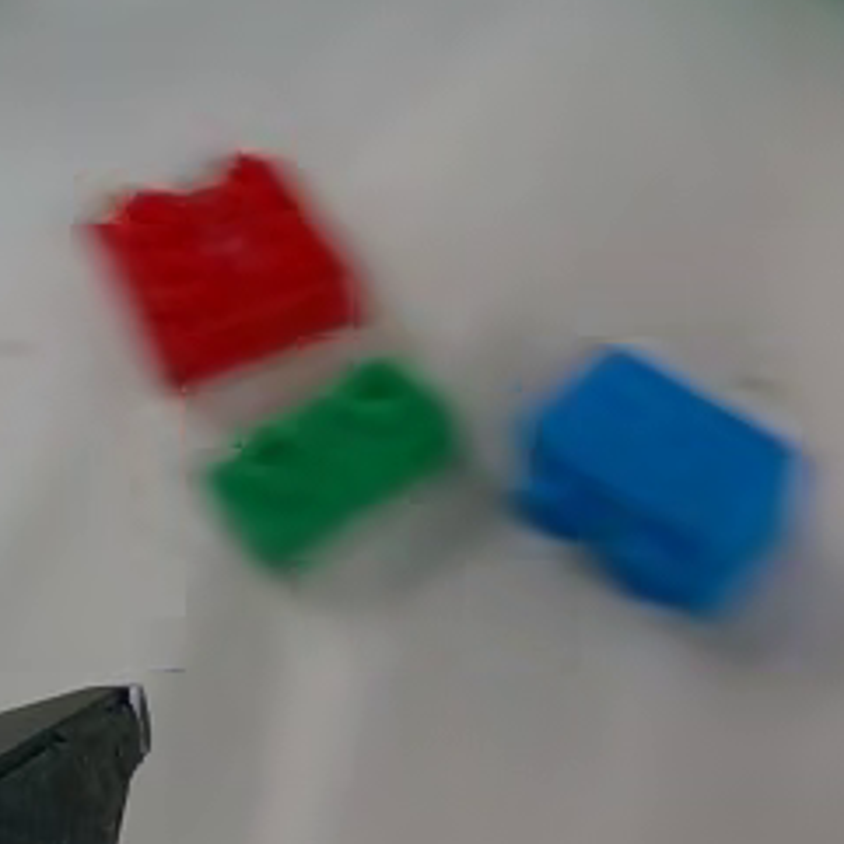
1. Teleop here, how wide is the blue block so I can set the jaws?
1.4 inches
2. I'd like the distance from the camera to the blue block.
6.8 inches
